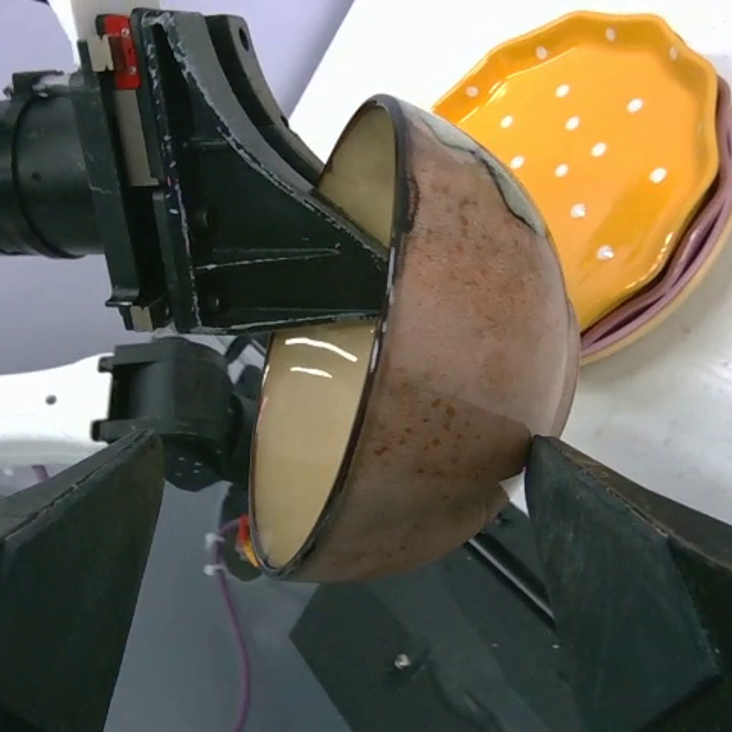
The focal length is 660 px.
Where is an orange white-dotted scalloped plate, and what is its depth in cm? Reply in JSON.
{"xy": [583, 99], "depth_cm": 36.1}
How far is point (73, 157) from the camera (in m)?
0.21
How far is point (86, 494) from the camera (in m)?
0.11
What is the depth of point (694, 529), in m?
0.09
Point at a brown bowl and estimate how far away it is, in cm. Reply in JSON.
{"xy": [412, 397], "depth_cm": 12.4}
